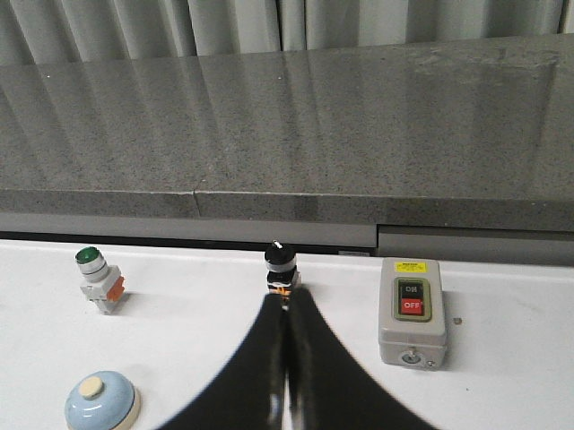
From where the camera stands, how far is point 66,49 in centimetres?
122.0

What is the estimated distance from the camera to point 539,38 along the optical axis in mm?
908

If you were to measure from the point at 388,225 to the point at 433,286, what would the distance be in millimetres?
118

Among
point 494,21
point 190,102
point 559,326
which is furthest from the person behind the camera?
point 494,21

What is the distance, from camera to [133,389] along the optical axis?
16.36 inches

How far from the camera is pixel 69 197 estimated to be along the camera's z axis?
59.3cm

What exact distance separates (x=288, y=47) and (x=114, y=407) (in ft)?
2.867

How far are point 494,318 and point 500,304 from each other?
0.073 feet

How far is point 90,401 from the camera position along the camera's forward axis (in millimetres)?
387

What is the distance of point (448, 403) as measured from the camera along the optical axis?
383 millimetres

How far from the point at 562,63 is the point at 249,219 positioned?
626 mm

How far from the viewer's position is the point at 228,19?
106.9cm

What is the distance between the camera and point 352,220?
518 mm

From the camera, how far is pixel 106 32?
3.808ft

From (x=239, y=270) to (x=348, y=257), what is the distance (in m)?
0.139

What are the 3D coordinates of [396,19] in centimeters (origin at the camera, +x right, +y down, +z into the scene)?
(24.8, -40.8, 97.9)

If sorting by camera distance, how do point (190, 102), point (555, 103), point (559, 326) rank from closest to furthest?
point (559, 326)
point (555, 103)
point (190, 102)

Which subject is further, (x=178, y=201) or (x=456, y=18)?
(x=456, y=18)

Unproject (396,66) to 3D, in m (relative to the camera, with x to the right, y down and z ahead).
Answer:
(0.219, -0.268, 0.863)

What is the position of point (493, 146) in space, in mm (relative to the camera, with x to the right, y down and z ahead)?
(262, -73, 556)

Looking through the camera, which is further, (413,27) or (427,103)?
(413,27)

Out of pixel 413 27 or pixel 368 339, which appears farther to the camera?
pixel 413 27

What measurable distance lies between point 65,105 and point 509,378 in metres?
0.871
